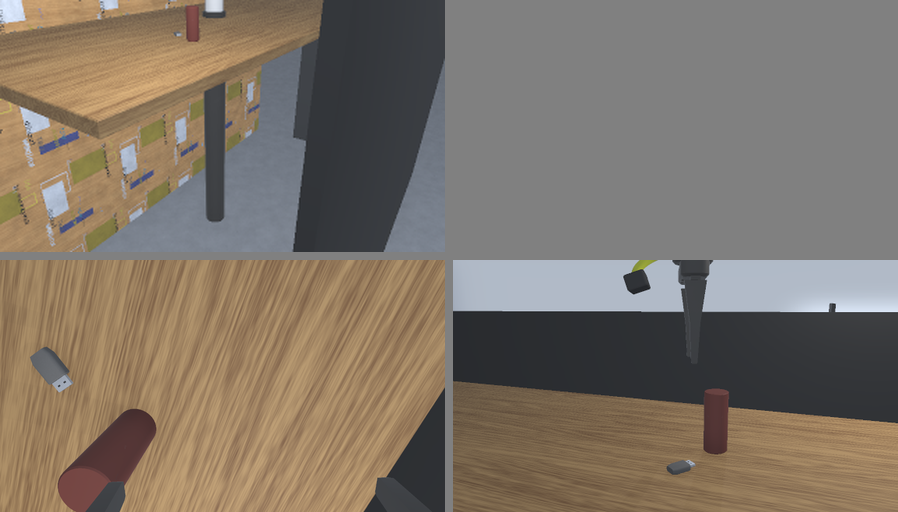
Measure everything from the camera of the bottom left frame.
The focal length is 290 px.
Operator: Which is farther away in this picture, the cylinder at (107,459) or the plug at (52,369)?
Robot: My answer is the plug.
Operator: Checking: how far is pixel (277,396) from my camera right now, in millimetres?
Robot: Somewhere near 233 millimetres.
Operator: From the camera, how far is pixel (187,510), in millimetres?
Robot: I'd estimate 273 millimetres.
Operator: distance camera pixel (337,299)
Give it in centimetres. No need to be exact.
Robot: About 21 centimetres from the camera.
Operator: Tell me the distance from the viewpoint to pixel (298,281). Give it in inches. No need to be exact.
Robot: It's 8 inches away.
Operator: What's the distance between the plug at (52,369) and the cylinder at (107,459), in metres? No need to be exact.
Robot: My estimate is 0.10 metres.
